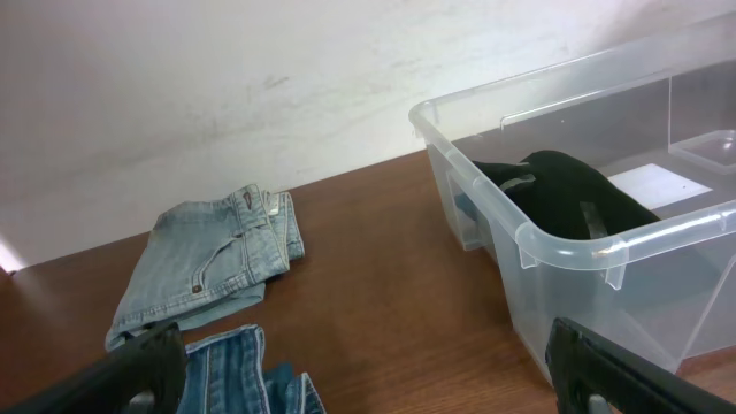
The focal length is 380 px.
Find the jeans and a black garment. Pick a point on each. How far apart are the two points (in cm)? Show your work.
Jeans: at (225, 242), depth ≈ 47.3 cm
Black garment: at (568, 199), depth ≈ 30.5 cm
Gap in the image plane ≈ 34.9 cm
Depth gap = 47.3 − 30.5 = 16.8 cm
Distance = √(gap in the image plane² + depth gap²) = √(34.9² + 16.8²) = 38.7 cm
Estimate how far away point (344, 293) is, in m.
0.376
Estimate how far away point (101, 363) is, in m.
0.070
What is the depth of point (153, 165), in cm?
58.9
